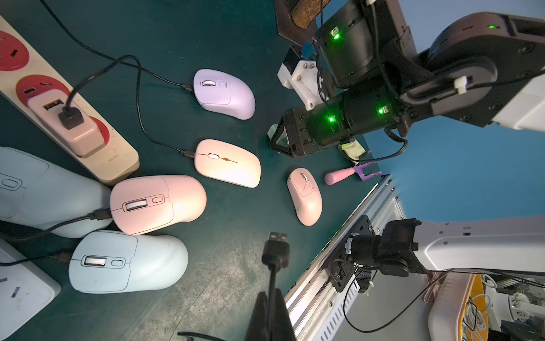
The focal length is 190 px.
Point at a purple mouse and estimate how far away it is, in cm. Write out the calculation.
Location: (224, 94)
Endpoints: (193, 85), (255, 102)
Size in pixels = √((255 − 193)² + (102 − 85)²) = 64 px
True size ≈ 9.9 cm
Depth = focal length × true size / size in pixels = 190 × 9.9 / 64 = 29.4 cm
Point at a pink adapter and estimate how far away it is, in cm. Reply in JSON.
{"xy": [79, 133], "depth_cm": 15.9}
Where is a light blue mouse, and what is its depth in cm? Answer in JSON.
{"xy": [127, 261], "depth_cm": 19.7}
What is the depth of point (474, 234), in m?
0.273
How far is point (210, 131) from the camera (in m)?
0.304
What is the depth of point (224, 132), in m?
0.318
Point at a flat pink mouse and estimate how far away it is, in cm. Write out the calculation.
Location: (228, 162)
Endpoints: (194, 154), (260, 171)
Size in pixels = √((260 − 194)² + (171 − 154)²) = 68 px
True size ≈ 10.5 cm
Depth = focal length × true size / size in pixels = 190 × 10.5 / 68 = 29.3 cm
